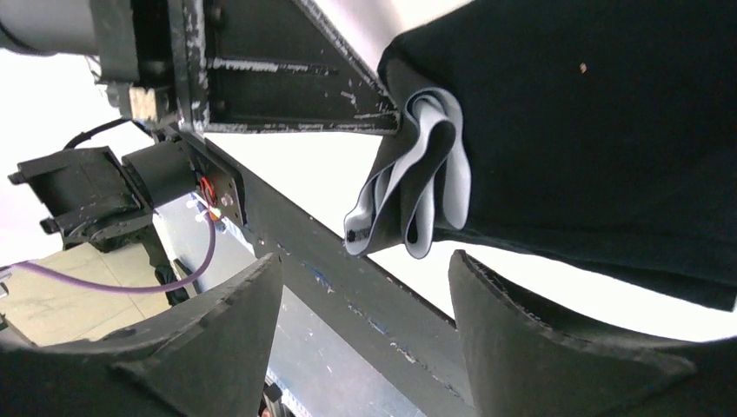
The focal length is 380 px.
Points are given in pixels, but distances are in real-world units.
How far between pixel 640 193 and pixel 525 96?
51 millimetres

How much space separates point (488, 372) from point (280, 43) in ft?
0.437

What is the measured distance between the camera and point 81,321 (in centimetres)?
244.3

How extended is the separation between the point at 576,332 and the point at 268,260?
0.094 metres

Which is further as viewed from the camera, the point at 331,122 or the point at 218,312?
the point at 331,122

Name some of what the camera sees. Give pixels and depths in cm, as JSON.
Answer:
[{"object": "black cloth", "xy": [600, 122], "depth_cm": 12.5}]

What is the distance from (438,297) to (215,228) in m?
0.359

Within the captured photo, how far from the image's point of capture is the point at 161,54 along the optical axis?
12.0 cm

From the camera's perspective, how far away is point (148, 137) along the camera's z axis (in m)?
0.465

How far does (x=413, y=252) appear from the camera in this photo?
0.549 feet

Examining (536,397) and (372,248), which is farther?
(372,248)

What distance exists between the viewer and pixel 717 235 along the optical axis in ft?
0.383

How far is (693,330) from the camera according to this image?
13.9 centimetres

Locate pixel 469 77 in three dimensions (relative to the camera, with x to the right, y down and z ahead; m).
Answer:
(0.040, -0.054, 0.150)

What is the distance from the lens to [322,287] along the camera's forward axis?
1.146ft

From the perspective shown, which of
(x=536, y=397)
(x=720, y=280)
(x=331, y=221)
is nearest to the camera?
(x=536, y=397)

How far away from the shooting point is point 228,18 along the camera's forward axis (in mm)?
135

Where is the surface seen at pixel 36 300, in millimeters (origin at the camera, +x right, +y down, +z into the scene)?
(-2286, 606, 2553)
